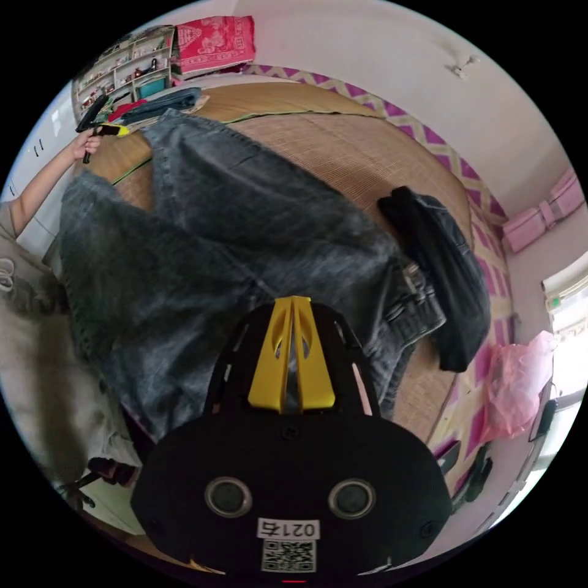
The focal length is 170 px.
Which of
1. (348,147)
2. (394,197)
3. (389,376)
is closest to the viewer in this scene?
(389,376)

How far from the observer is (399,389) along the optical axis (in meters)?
0.256

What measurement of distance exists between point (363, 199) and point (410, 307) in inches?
11.53

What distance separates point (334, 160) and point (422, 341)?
0.535 m

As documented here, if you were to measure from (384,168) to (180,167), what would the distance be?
0.647 meters

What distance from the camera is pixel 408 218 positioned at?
312 mm

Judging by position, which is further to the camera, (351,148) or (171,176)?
(351,148)

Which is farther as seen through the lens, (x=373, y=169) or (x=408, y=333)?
(x=373, y=169)

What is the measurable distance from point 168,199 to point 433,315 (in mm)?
540

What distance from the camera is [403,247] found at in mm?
338

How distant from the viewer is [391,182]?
0.451m

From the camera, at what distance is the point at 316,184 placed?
0.328m

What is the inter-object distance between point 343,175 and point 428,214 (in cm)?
24.9

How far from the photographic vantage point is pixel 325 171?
1.263 feet

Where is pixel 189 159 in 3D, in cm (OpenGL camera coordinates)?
(-25.2, 32.6, -27.7)

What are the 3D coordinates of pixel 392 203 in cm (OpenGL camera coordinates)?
(22.5, 22.6, -33.8)

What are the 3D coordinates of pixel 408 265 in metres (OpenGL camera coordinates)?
(0.207, 0.063, -0.282)

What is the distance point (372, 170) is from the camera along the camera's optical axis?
1.460 feet

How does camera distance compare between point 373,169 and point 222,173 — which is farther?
point 373,169

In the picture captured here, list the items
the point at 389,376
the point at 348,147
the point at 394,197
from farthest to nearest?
1. the point at 348,147
2. the point at 394,197
3. the point at 389,376

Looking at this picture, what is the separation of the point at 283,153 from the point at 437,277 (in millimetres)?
487

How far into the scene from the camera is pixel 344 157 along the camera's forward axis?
0.430 metres

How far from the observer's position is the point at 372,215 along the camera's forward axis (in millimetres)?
368
